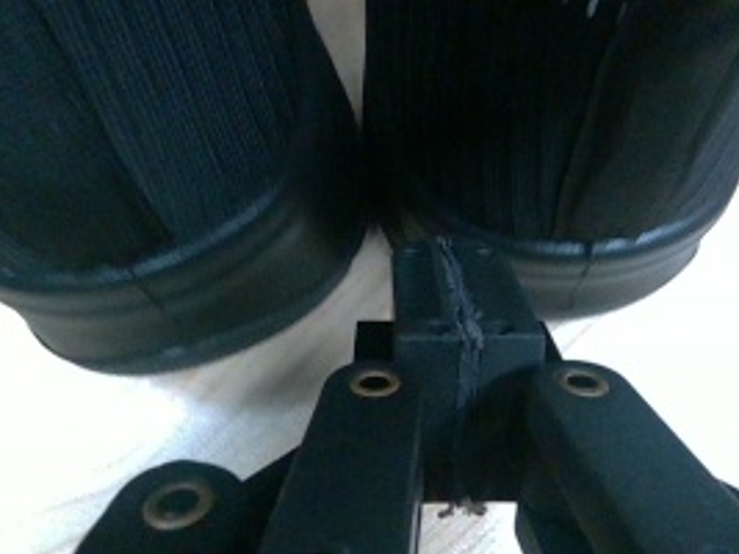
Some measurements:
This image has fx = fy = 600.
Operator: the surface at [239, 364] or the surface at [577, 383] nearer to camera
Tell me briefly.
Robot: It looks like the surface at [577, 383] is nearer.
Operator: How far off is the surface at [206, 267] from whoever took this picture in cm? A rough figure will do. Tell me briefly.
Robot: Estimated at 11 centimetres.
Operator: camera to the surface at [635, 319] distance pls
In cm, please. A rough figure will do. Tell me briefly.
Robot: 15 centimetres, roughly.
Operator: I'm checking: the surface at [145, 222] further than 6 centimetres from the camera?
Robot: Yes
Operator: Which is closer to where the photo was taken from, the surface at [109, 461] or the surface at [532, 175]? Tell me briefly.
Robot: The surface at [532, 175] is closest.
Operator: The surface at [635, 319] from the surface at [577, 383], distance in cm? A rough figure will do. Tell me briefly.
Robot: roughly 8 centimetres
